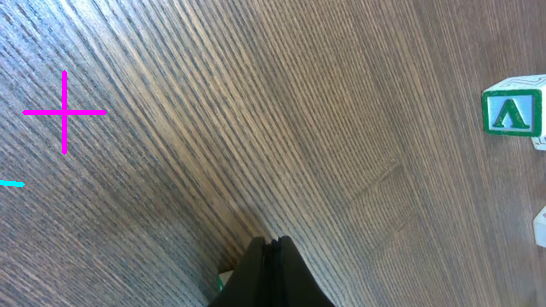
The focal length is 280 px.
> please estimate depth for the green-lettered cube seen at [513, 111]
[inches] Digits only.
6.5
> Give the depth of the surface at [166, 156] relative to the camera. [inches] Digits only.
3.9
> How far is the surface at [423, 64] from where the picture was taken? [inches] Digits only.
5.9
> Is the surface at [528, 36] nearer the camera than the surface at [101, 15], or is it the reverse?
surface at [101, 15]
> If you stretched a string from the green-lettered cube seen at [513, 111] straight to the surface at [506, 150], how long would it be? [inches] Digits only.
2.0
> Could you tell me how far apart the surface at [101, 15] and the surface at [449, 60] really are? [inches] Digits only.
6.9
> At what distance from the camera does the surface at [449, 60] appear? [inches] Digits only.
6.3
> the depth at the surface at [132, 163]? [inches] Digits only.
3.7
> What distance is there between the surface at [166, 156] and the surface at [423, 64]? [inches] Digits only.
5.5
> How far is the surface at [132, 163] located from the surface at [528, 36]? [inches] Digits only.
10.5
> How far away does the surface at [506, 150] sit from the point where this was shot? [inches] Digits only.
8.0
